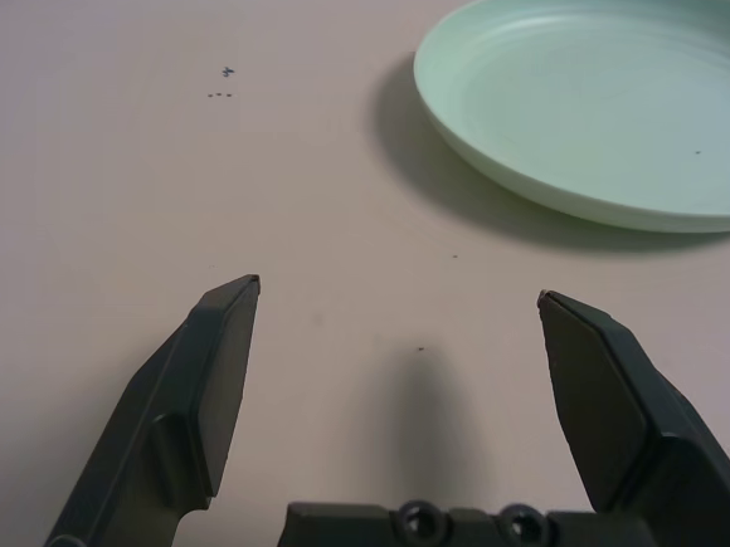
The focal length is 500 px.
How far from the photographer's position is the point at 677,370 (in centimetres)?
15.2

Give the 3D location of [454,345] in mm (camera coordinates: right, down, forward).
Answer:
(30, 24, 166)

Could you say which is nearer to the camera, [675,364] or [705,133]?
[675,364]

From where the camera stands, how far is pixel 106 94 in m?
0.303

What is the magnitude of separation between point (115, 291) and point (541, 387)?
0.538 ft

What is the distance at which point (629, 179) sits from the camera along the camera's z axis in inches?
7.72

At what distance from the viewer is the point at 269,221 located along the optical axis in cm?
21.3

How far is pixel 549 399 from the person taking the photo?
0.151 m

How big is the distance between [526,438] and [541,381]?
2.0cm

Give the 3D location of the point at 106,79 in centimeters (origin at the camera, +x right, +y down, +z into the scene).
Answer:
(-16.7, -12.5, 31.6)

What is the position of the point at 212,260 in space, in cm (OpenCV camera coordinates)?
(-6.3, -0.5, 20.3)

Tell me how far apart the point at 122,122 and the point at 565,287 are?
25.1 cm

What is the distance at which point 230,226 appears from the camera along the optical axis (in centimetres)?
21.4

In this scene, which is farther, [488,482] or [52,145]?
[52,145]

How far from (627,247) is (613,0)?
0.527 feet

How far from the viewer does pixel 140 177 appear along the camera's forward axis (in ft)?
0.801

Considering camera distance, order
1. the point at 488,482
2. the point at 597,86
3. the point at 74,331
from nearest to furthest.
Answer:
the point at 488,482, the point at 74,331, the point at 597,86

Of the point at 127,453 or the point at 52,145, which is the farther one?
the point at 52,145

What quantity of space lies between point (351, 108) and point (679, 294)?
173 millimetres

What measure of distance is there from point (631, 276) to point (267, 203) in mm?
149

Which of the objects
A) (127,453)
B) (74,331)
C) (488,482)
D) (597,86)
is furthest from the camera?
(597,86)

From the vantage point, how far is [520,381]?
0.155m

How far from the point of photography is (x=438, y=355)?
6.48 inches
